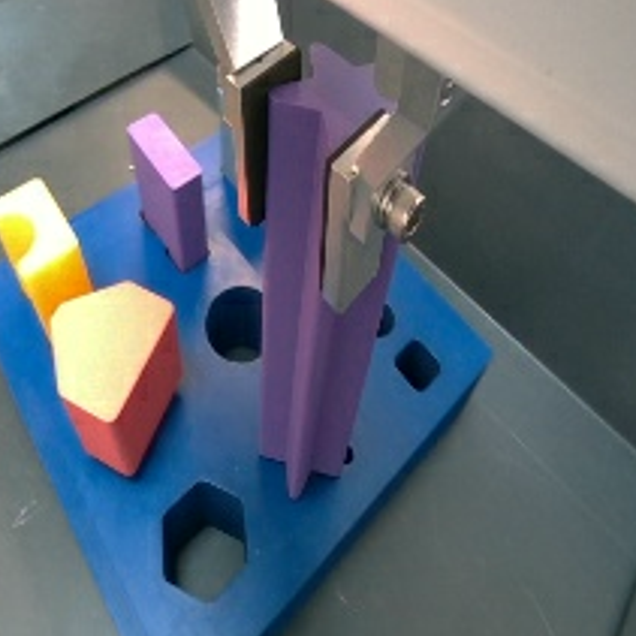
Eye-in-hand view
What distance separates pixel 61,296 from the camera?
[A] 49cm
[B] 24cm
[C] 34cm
[B]
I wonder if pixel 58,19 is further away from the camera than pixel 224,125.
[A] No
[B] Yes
[B]
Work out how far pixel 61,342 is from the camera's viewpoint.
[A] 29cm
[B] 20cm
[B]
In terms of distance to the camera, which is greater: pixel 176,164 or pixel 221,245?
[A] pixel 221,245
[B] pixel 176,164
[A]
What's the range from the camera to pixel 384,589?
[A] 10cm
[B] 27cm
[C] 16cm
[B]
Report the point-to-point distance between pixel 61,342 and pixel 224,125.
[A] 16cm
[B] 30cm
[A]
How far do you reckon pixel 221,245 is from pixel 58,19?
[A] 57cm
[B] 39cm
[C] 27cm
[C]
